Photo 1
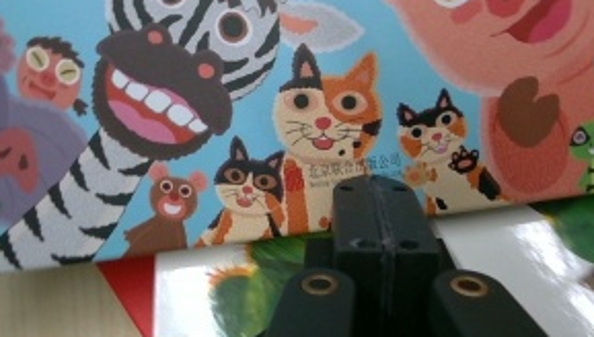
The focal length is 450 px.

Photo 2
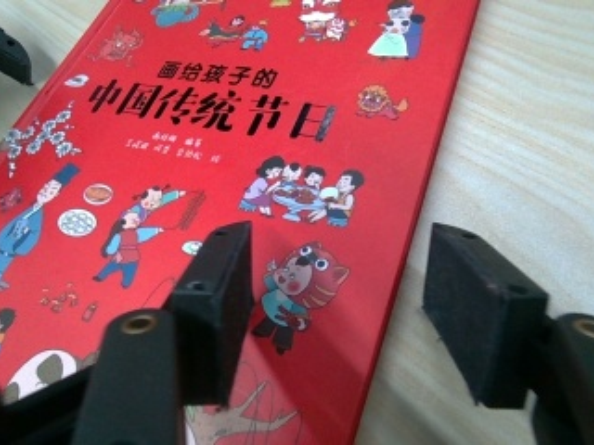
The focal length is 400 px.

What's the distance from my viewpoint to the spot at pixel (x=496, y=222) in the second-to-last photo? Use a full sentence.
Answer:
The z-distance from the camera to the spot at pixel (x=496, y=222) in the second-to-last photo is 0.106 metres.
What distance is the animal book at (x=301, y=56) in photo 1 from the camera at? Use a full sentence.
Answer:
The animal book at (x=301, y=56) in photo 1 sits 0.091 metres from the camera.
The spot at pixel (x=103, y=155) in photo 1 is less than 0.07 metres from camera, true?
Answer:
no
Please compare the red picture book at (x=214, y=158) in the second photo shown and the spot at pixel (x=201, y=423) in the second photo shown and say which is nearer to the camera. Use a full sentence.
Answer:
Comparing the red picture book at (x=214, y=158) in the second photo shown with the spot at pixel (x=201, y=423) in the second photo shown, the nearer to the camera is the spot at pixel (x=201, y=423) in the second photo shown.
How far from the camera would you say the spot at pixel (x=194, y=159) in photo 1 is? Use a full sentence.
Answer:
The scene depth at the spot at pixel (x=194, y=159) in photo 1 is 0.109 metres.
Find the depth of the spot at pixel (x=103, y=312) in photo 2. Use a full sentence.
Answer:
Measured from the camera, the spot at pixel (x=103, y=312) in photo 2 is 0.114 metres away.
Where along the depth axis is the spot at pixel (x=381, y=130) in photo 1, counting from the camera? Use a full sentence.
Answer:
The depth of the spot at pixel (x=381, y=130) in photo 1 is 0.103 metres.
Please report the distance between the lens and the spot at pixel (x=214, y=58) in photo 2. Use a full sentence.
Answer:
The distance between the lens and the spot at pixel (x=214, y=58) in photo 2 is 0.170 metres.
